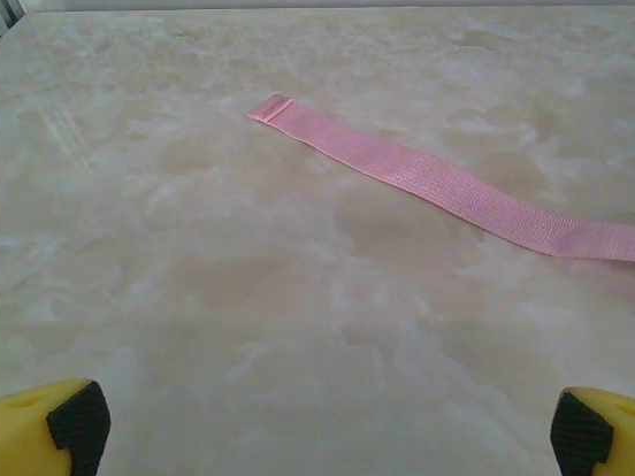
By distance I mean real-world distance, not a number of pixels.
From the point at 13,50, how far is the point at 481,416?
1.311ft

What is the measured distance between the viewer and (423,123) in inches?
10.35

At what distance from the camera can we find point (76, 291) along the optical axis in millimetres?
197

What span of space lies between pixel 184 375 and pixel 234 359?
0.02 m

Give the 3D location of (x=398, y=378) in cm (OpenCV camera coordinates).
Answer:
(3.0, 5.2, 16.5)

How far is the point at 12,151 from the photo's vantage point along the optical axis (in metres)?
0.26

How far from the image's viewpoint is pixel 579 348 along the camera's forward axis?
169mm

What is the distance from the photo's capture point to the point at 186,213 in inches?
8.83

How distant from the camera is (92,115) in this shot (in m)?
0.28

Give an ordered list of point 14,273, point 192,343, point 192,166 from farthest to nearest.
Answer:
point 192,166, point 14,273, point 192,343

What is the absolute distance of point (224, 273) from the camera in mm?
199

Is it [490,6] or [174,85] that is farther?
[490,6]

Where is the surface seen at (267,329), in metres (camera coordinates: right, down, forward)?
(-0.020, 0.036, 0.181)

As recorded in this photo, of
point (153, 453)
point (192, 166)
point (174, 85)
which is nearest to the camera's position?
point (153, 453)

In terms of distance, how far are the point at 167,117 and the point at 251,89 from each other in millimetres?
56

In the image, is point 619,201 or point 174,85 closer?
point 619,201

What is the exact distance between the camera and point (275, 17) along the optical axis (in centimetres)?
35.9

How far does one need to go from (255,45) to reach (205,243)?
0.19 meters

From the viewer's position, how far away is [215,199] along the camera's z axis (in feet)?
0.75

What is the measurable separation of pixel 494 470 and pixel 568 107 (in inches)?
8.61

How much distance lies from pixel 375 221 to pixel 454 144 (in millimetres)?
74

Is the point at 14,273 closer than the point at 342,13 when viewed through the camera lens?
Yes

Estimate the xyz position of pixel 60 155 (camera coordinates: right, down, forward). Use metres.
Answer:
(-0.146, -0.047, 0.258)
